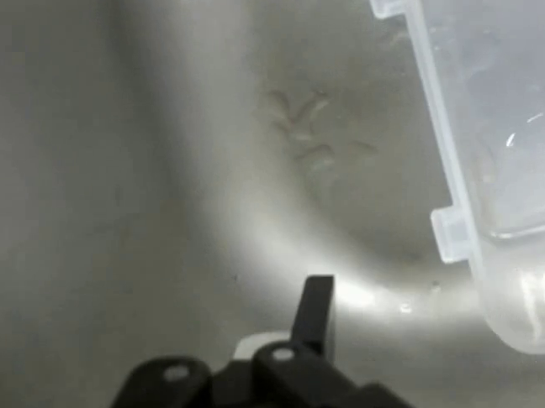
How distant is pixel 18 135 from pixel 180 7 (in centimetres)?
8.9

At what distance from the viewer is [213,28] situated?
234 mm

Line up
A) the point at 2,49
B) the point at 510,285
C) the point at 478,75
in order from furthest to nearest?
the point at 510,285, the point at 478,75, the point at 2,49

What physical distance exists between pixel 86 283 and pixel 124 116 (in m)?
0.063

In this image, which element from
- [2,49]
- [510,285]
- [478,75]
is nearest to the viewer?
[2,49]

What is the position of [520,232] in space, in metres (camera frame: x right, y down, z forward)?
(0.105, 0.012, 0.250)

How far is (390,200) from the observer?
252mm

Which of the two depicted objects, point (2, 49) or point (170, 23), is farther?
point (170, 23)

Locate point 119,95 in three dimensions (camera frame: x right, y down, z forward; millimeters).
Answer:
(-49, -35, 214)

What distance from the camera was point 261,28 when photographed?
0.766 ft

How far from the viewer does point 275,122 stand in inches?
9.64

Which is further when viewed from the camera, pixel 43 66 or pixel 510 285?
pixel 510 285

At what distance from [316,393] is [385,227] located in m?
0.162

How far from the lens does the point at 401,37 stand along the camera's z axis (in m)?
0.230

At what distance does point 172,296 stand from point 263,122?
0.246 ft

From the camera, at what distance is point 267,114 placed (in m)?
0.244

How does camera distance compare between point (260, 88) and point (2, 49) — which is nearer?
point (2, 49)

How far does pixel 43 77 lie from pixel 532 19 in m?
0.165

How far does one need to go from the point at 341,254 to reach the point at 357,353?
43 mm

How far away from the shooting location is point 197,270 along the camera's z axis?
23.8cm

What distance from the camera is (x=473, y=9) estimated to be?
22.3 cm

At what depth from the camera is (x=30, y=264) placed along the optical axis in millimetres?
161

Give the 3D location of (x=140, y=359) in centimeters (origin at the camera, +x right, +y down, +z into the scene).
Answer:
(-3.9, 4.7, 19.1)
